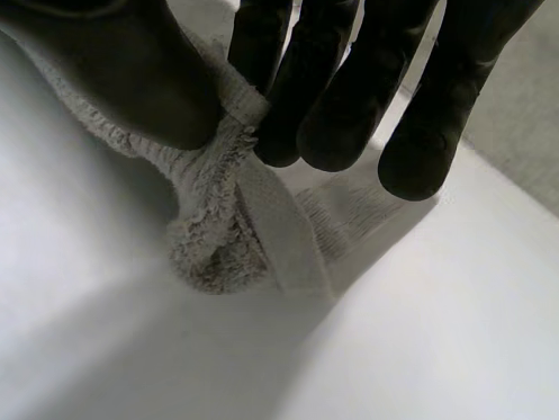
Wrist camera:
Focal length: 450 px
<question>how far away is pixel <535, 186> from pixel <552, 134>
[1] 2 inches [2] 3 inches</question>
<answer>[2]</answer>
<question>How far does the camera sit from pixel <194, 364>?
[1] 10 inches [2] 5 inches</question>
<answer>[1]</answer>
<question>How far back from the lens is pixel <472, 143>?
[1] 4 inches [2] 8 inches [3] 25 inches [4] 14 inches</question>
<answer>[3]</answer>
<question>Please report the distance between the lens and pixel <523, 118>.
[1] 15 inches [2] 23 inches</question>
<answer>[2]</answer>
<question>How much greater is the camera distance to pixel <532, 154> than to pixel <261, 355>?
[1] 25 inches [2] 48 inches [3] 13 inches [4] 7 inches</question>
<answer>[3]</answer>
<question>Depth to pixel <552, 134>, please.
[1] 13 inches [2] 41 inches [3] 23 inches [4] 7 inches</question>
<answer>[3]</answer>
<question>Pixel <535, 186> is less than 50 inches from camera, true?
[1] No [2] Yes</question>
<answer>[2]</answer>
